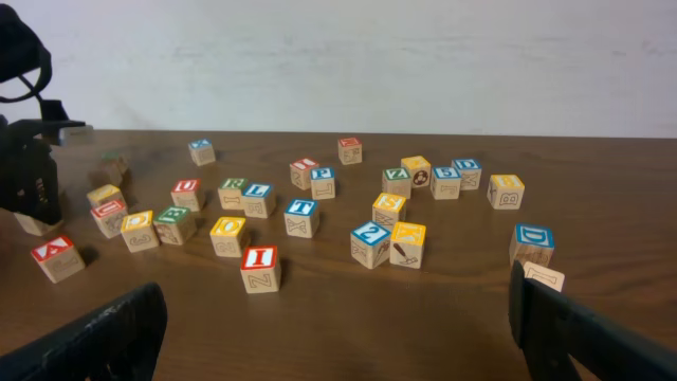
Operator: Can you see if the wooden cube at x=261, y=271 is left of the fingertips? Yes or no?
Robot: yes
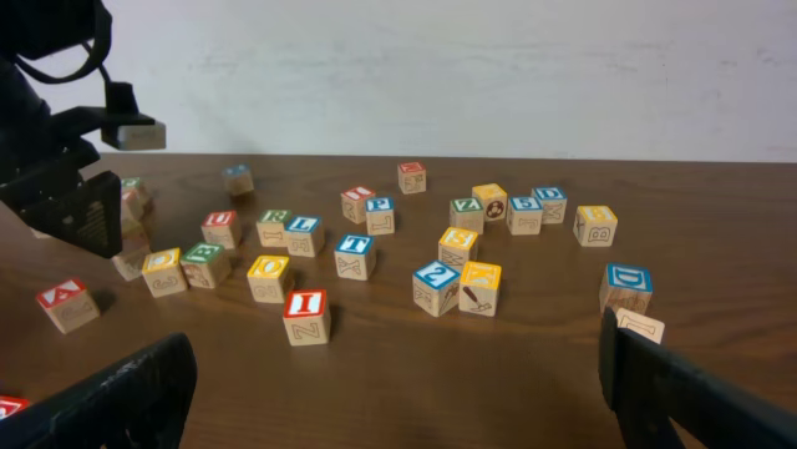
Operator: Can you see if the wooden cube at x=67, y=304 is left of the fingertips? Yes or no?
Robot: yes
